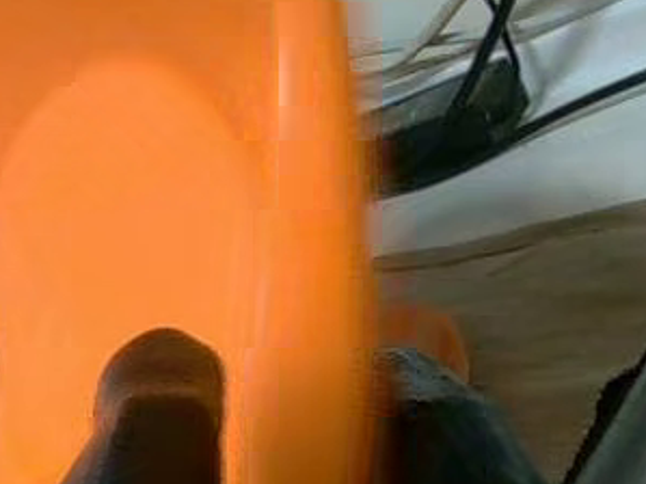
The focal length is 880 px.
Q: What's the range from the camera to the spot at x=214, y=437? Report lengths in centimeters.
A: ~6.4 cm.
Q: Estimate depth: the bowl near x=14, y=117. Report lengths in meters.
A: ~0.182 m.
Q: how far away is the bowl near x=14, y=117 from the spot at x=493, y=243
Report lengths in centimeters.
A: ~25.5 cm.
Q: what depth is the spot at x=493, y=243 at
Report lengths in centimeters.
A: ~39.2 cm.
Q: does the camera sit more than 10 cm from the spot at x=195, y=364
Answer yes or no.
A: No.
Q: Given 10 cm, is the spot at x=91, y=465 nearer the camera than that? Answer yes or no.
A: Yes.
